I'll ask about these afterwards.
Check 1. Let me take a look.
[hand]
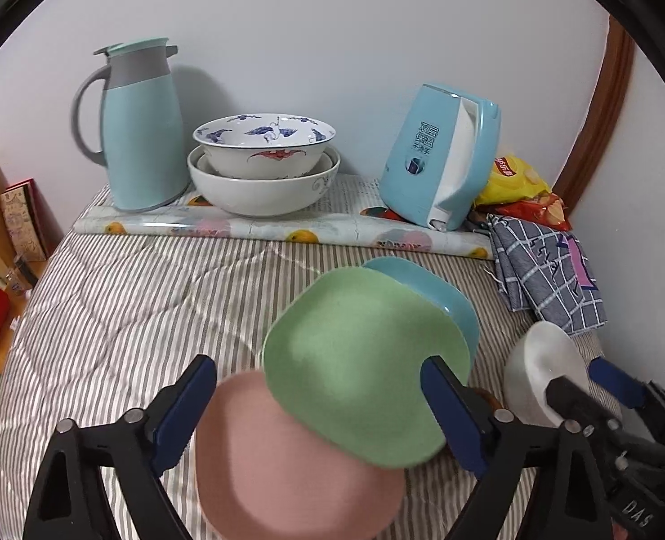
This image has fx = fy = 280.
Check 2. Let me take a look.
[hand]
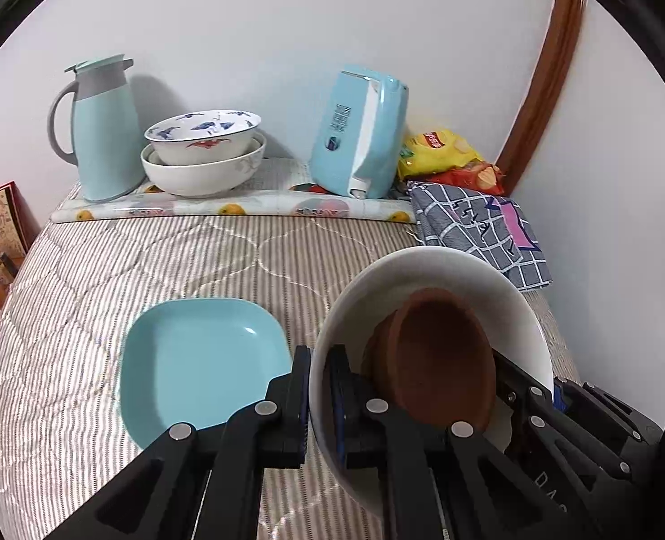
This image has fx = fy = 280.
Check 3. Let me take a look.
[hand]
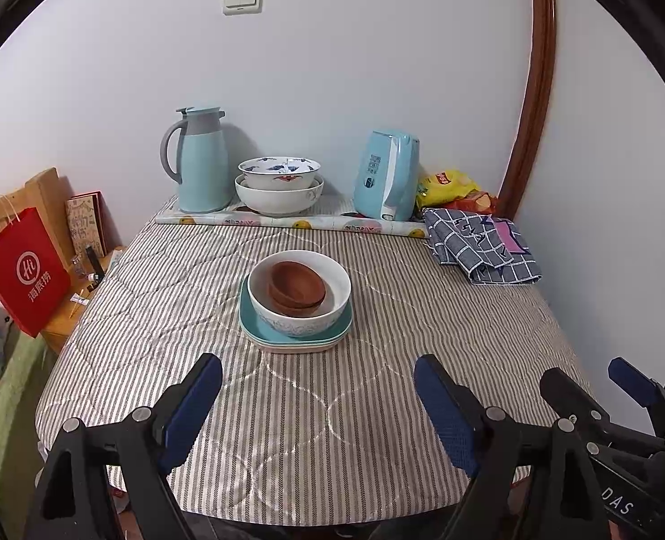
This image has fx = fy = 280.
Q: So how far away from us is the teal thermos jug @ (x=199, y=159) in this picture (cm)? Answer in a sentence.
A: The camera is separated from the teal thermos jug @ (x=199, y=159) by 50.1 cm.
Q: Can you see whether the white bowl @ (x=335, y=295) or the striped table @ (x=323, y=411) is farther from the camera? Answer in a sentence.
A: Between the white bowl @ (x=335, y=295) and the striped table @ (x=323, y=411), the one lying at greater depth is the white bowl.
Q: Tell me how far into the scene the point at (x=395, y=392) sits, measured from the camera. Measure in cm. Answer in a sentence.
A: The distance between the lens and the point at (x=395, y=392) is 30.0 cm.
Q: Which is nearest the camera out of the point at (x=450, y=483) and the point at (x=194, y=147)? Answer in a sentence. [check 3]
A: Of the point at (x=450, y=483) and the point at (x=194, y=147), the camera is closer to the point at (x=450, y=483).
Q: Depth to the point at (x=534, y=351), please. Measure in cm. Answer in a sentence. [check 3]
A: The z-distance from the camera to the point at (x=534, y=351) is 36.7 cm.
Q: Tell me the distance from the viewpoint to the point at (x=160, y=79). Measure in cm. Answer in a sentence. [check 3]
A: The point at (x=160, y=79) lies at roughly 47.0 cm from the camera.
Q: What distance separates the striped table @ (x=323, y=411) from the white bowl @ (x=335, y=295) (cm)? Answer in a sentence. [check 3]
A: The actual distance between the striped table @ (x=323, y=411) and the white bowl @ (x=335, y=295) is close to 14.1 cm.
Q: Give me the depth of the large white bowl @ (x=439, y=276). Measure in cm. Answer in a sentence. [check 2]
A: Measured from the camera, the large white bowl @ (x=439, y=276) is 12.8 cm away.
